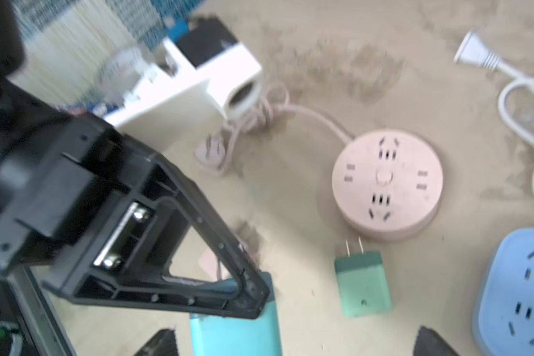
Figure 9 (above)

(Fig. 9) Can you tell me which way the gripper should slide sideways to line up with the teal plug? right
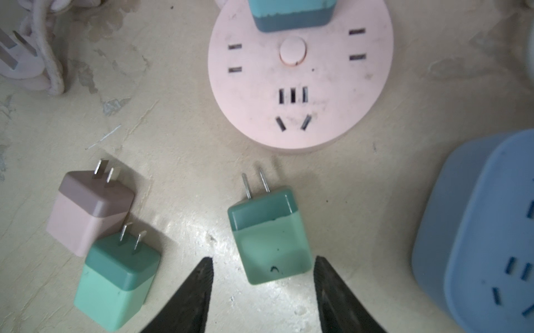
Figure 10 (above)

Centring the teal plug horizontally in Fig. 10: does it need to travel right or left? right
